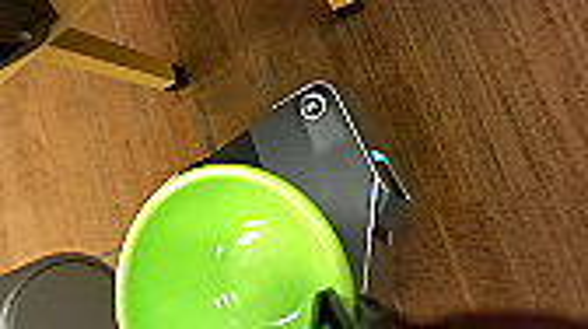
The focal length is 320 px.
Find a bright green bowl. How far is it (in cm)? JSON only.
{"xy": [232, 257], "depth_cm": 17.7}
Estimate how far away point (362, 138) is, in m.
0.630
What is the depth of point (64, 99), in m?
1.548
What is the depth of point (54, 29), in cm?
46.6
